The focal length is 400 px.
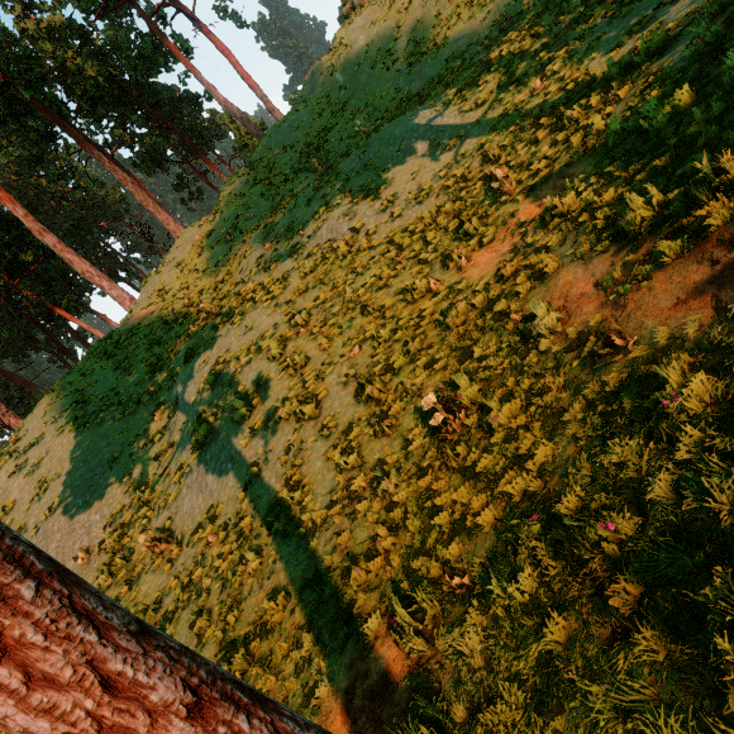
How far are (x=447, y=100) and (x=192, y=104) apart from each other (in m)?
35.0

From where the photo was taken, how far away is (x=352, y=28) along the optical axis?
26.0 meters

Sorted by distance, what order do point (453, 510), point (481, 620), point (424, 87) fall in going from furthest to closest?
point (424, 87) → point (453, 510) → point (481, 620)

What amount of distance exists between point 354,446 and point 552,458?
375 centimetres

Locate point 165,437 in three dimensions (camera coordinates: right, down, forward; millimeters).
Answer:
(-6761, 2368, 13575)

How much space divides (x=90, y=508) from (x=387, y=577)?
12.2 metres

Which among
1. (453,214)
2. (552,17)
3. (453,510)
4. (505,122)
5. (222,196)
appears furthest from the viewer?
(222,196)

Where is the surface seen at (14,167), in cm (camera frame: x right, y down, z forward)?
(-4469, -2520, 5235)

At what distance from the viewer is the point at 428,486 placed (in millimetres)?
5596

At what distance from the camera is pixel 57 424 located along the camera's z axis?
1672 centimetres

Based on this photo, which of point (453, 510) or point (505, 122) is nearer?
point (453, 510)

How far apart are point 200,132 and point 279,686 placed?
175 ft

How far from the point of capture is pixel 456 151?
44.5ft

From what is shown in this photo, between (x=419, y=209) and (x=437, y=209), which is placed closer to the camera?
(x=437, y=209)

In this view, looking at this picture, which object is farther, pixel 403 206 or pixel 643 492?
pixel 403 206

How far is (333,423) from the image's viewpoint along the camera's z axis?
812cm

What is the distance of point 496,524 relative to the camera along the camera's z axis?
4.35m

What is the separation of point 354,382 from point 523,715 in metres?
6.32

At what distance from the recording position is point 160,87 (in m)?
46.2

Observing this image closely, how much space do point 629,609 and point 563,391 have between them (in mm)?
2465

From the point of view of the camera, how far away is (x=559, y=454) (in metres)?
4.21

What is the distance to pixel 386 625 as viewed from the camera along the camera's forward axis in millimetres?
4391

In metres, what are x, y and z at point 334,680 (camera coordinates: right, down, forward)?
(-0.38, 3.68, 4.67)
